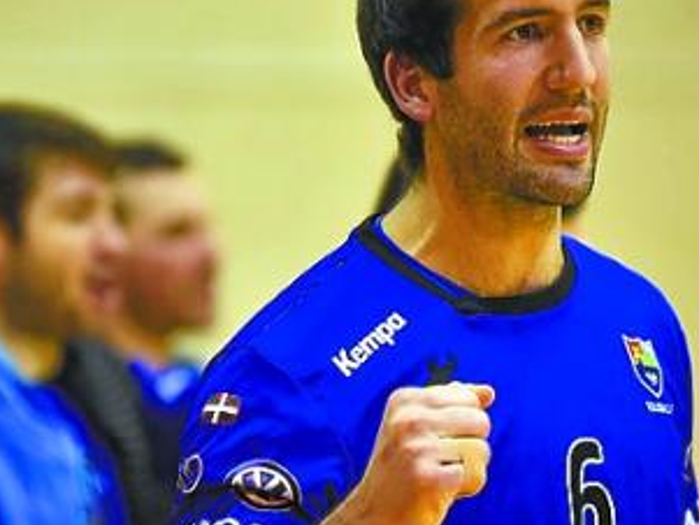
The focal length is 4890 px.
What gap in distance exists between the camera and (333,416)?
608 centimetres

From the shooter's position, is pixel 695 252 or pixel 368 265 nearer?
pixel 368 265

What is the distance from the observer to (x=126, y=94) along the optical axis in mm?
15666

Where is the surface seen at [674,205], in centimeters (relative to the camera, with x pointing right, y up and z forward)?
(105, 18, 1582)

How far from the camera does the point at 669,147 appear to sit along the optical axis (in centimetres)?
1575

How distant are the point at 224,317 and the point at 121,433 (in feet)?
13.4

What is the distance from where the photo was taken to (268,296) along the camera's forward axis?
15978 mm

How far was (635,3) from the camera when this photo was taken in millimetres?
15657

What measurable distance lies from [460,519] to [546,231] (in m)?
0.60

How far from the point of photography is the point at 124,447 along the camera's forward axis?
37.7 feet

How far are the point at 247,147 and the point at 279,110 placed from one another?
162mm

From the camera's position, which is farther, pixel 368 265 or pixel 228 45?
pixel 228 45

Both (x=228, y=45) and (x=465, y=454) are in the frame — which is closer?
(x=465, y=454)

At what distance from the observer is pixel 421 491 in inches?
218

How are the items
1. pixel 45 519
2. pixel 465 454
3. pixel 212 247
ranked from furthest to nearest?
pixel 212 247, pixel 45 519, pixel 465 454

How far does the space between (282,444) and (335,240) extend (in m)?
9.93

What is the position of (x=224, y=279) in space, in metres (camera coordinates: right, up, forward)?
(-0.40, -0.06, 15.64)

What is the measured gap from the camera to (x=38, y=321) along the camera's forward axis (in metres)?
11.8

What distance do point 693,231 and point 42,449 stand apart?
540 cm

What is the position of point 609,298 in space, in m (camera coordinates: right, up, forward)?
(0.37, -0.05, 6.86)

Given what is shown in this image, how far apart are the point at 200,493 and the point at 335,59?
979 cm

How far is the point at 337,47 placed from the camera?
52.1ft

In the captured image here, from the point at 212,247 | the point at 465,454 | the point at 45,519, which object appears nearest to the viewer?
the point at 465,454
